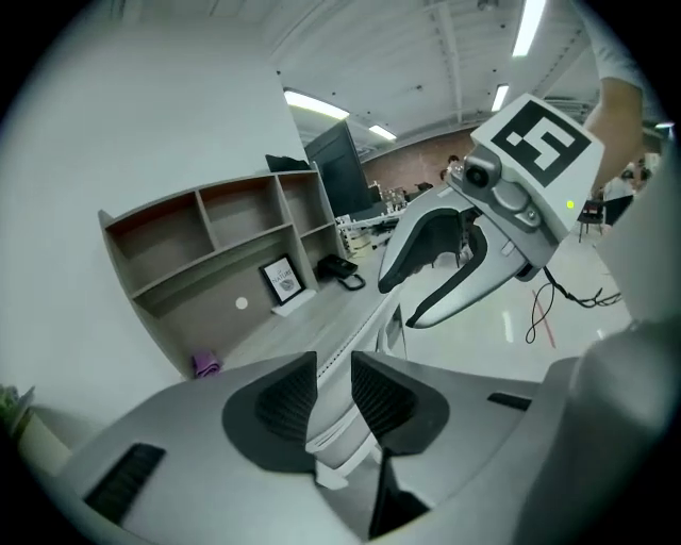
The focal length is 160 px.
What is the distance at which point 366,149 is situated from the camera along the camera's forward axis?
13.580 ft

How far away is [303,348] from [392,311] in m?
0.420

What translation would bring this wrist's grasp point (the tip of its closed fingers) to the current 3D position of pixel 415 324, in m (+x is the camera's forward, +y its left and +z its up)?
(0.001, -0.051, 0.015)

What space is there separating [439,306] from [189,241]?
0.676 m

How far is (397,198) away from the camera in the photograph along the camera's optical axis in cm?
249.4

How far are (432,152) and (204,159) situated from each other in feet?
18.446

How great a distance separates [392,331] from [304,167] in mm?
926

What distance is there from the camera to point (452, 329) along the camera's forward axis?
1.055 metres

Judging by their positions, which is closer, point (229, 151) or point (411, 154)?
point (229, 151)

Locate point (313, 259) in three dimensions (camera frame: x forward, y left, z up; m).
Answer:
(0.856, 0.129, 0.076)

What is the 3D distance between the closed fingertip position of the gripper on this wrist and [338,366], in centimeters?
31.3

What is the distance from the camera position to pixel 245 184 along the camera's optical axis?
1.699ft

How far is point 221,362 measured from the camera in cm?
44.0

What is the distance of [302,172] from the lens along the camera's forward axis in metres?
0.654

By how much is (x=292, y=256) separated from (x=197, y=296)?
425 millimetres

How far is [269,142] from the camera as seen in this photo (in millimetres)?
626

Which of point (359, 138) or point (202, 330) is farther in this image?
point (359, 138)

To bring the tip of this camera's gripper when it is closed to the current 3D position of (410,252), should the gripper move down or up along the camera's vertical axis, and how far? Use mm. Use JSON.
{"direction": "up", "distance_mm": 71}

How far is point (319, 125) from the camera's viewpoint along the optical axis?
2453mm

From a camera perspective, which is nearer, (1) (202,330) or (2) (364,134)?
(1) (202,330)

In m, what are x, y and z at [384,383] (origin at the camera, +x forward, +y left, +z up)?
(0.078, -0.027, -0.062)

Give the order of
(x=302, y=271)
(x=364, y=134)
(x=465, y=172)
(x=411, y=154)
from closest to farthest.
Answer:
(x=465, y=172)
(x=302, y=271)
(x=364, y=134)
(x=411, y=154)

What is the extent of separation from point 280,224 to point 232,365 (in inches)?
22.80

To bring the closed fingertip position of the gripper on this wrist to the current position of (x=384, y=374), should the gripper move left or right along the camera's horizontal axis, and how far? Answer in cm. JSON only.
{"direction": "right", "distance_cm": 1.8}

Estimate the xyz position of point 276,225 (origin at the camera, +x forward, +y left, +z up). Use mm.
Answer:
(676, 273, 216)

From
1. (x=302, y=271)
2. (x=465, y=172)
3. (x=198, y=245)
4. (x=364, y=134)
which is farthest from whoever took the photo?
(x=364, y=134)

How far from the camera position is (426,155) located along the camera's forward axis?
381.8 centimetres
